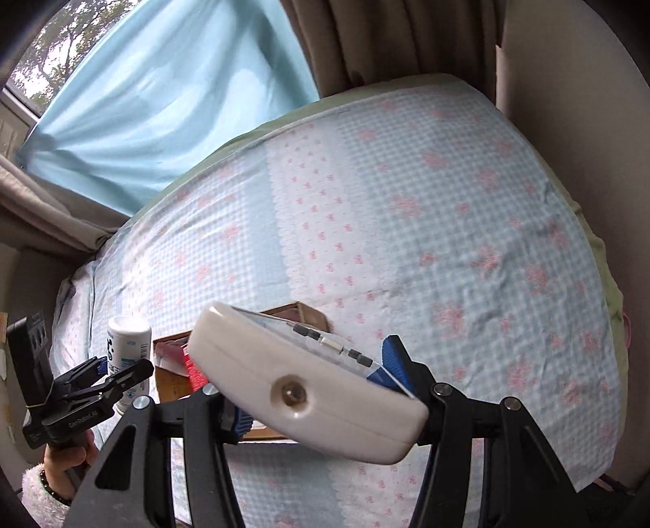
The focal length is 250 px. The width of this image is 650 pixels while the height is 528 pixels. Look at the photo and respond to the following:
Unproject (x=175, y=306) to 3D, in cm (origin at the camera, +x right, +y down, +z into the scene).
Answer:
(-33.9, 6.9, 48.4)

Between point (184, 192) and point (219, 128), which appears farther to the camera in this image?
point (219, 128)

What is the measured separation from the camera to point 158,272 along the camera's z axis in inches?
21.24

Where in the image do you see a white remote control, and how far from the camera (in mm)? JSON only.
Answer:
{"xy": [300, 382], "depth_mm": 61}

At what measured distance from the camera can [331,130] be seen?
48.9 centimetres

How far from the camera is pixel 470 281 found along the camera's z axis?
0.330m

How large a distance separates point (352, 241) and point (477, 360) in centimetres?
27.0

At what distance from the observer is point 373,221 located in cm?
39.8

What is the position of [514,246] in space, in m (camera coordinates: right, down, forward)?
(0.303, -0.047, 0.309)

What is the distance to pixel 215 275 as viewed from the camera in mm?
469

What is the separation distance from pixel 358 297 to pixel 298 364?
31.3cm

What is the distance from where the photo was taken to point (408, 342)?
0.331m

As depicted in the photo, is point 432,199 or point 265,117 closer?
point 432,199

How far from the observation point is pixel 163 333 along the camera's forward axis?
0.477m

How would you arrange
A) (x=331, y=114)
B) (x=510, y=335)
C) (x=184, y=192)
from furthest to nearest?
(x=184, y=192)
(x=331, y=114)
(x=510, y=335)

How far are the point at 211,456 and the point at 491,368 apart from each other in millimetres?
367

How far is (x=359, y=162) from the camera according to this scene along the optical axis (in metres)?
0.442

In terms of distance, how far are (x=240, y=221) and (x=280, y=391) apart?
482mm
